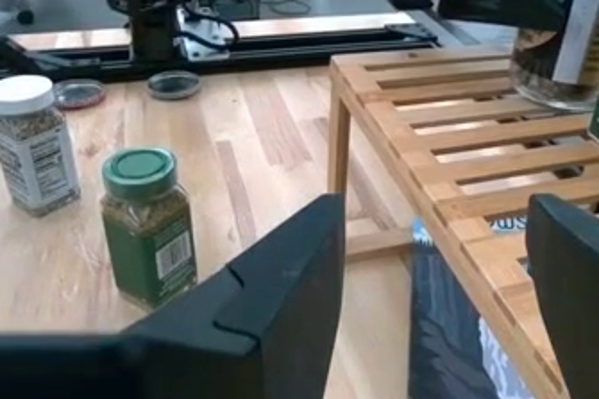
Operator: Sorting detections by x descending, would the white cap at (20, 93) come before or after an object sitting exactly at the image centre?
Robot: after
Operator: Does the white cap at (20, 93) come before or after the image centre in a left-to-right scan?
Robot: before
